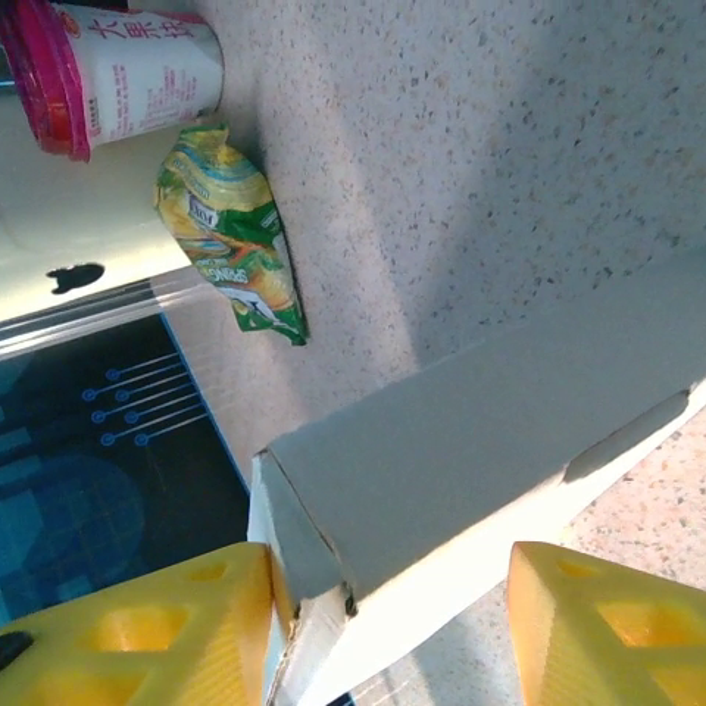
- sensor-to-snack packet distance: 34.0 centimeters.
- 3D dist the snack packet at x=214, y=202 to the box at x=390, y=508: 29.6 centimeters.
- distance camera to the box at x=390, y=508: 8.6 centimeters.
